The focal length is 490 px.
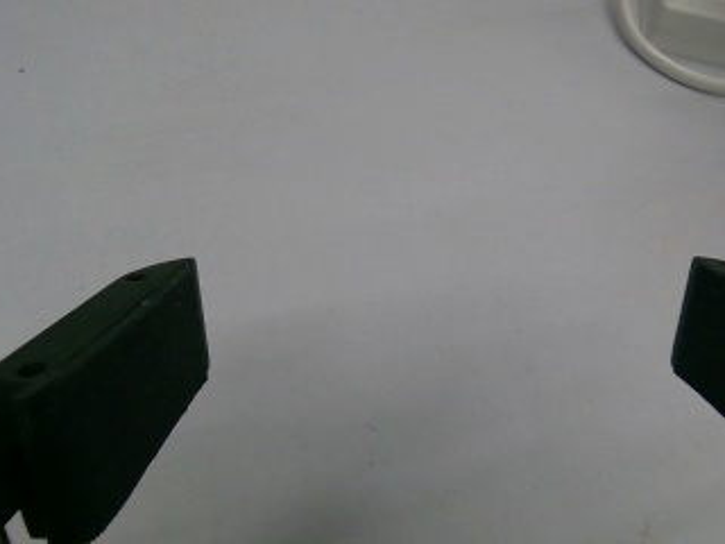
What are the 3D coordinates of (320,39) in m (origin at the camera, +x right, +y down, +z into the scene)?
(-0.020, -0.116, 0.248)

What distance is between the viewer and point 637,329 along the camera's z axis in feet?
0.531

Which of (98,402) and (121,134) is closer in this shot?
(98,402)

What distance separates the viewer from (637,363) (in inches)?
6.08

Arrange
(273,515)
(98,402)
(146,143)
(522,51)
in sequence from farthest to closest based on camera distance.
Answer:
(522,51) → (146,143) → (273,515) → (98,402)

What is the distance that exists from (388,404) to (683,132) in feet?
0.662

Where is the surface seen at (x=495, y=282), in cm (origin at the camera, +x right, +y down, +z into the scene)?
(4.7, 0.4, 17.0)

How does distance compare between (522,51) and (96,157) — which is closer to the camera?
(96,157)

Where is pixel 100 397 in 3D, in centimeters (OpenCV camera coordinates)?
(-3.4, 1.6, 6.7)

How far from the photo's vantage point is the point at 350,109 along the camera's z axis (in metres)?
0.218

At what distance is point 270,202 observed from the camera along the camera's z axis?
18.5 cm

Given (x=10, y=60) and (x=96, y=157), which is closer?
(x=96, y=157)

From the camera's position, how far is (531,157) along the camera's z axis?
0.208 m

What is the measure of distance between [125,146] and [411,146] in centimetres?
11.2

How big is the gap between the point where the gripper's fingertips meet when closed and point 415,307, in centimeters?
5.3

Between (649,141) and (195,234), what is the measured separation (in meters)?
0.204

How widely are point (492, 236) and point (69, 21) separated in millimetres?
221

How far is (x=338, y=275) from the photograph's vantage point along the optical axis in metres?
0.168

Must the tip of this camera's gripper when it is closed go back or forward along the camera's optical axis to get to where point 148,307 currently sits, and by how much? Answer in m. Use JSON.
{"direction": "back", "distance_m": 0.033}

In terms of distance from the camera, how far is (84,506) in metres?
0.064

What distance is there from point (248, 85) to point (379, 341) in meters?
0.137

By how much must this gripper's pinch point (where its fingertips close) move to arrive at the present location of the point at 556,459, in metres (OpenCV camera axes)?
(0.035, 0.052, 0.026)

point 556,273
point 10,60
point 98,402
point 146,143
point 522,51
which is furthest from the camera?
point 522,51

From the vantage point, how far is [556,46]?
262mm

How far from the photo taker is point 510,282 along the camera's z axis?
0.560ft

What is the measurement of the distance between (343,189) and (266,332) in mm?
66

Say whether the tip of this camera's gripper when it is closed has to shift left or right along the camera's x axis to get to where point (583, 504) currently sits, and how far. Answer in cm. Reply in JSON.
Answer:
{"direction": "right", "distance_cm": 4.1}
